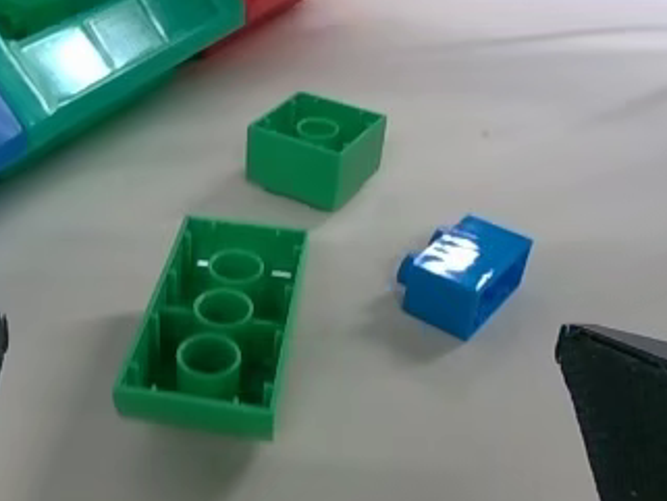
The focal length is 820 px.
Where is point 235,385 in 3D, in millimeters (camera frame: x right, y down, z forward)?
(-20, 27, 162)

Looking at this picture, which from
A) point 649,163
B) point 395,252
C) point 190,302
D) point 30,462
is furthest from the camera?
point 649,163

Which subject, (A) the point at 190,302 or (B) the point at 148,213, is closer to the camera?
(A) the point at 190,302

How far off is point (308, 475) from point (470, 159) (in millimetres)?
150

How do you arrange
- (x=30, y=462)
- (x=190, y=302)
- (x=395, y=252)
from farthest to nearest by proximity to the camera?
(x=395, y=252) > (x=190, y=302) > (x=30, y=462)

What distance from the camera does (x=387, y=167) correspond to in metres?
0.276

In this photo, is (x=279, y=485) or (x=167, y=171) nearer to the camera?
(x=279, y=485)

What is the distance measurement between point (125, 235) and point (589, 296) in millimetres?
129

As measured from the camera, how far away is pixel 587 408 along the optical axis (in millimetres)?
102

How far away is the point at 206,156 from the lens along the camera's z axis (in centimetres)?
27.2

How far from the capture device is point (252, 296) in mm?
185

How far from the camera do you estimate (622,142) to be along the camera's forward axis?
305mm

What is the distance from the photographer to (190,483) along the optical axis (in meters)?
0.162

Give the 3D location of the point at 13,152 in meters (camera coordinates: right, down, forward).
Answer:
(-0.085, -0.026, 0.211)

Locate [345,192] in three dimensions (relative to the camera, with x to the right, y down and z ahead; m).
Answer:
(0.003, -0.017, 0.250)

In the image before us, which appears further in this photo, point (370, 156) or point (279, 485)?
point (370, 156)

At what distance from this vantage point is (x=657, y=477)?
3.38 inches

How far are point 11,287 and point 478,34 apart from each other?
0.826 feet

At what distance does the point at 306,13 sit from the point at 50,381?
255mm

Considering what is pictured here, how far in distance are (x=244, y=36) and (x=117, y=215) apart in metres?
0.146

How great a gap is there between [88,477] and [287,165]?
0.118m

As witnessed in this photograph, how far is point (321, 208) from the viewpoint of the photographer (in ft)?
0.820

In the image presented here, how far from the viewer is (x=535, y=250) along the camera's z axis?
244 mm
